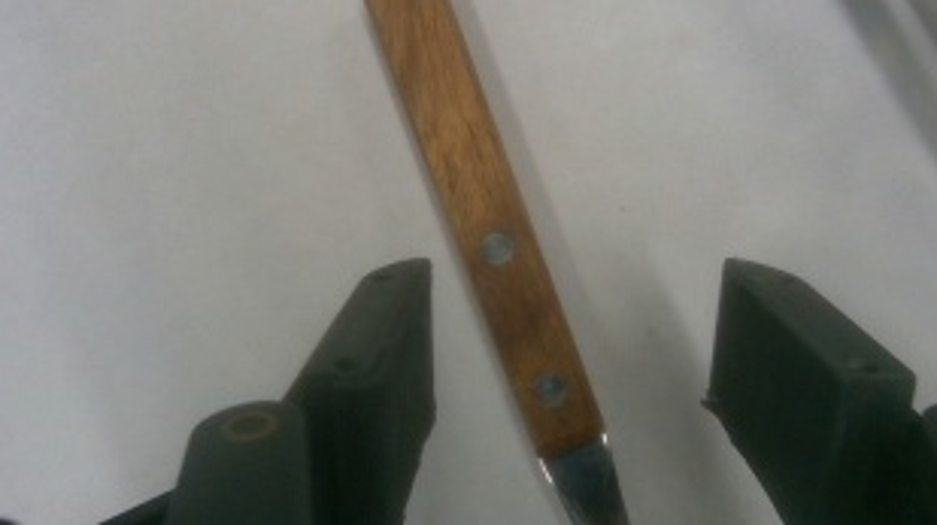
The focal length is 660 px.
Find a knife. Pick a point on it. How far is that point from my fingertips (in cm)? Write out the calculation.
Where the fingertips would meet: at (566, 302), depth ≈ 11.2 cm
Knife: at (486, 226), depth ≈ 12.1 cm
Forward = object depth - fingertip depth = 12.1 - 11.2 = 0.9 cm
Right of the fingertips ≈ -1.4 cm
Down from the fingertips ≈ -1.3 cm
Total distance = √(forward² + right² + down²) = √(0.9² + (-1.4)² + (-1.3)²) = 2.1 cm
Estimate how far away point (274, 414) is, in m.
0.067
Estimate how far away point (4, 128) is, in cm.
14.3
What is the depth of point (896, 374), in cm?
6.8
